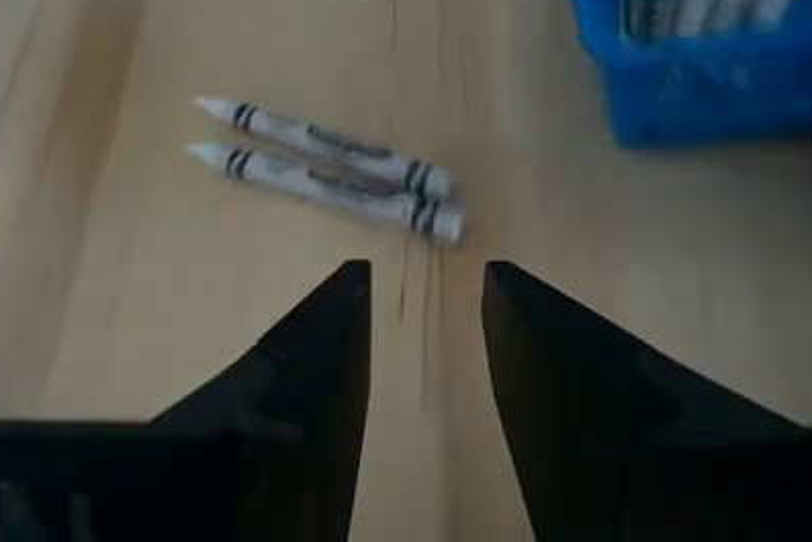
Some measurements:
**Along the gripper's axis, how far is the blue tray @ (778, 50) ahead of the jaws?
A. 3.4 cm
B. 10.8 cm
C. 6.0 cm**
A

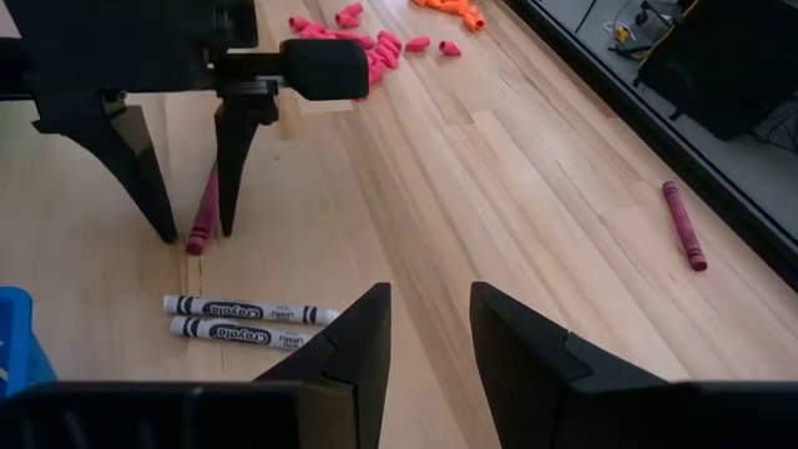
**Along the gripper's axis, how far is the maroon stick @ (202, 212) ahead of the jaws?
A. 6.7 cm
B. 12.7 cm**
B

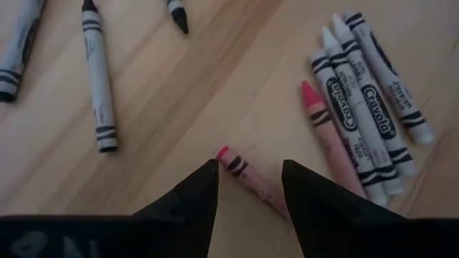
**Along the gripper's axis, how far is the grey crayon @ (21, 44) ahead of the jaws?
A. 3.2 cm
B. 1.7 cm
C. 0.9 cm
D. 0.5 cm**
A

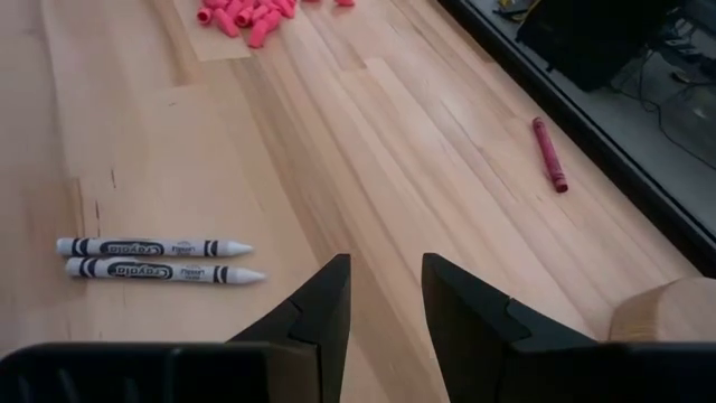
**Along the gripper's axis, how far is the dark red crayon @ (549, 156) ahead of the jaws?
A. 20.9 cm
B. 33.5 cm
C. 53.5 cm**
A

